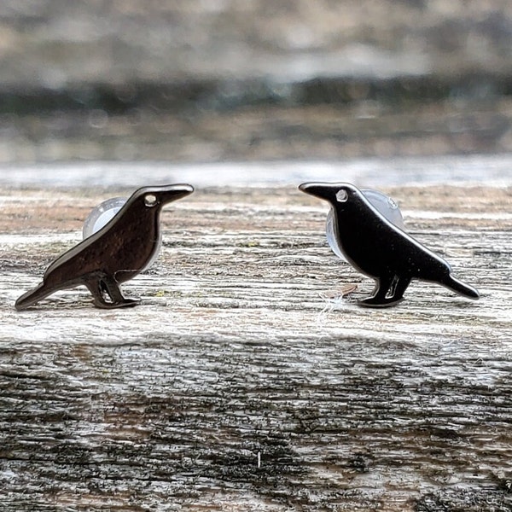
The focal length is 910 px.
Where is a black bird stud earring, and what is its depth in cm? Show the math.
Pixel: (381, 247)
Edges: (302, 184), (478, 297)
Size in the image = sqrt((478 - 302)**2 + (297 - 184)**2) = 209 px
Actual size ~ 1.4 cm
Distance = focal length * actual size / size in the image = 910 * 1.4 / 209 = 6.1 cm
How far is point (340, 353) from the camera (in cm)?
5.6
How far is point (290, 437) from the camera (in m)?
0.055
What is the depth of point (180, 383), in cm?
5.5
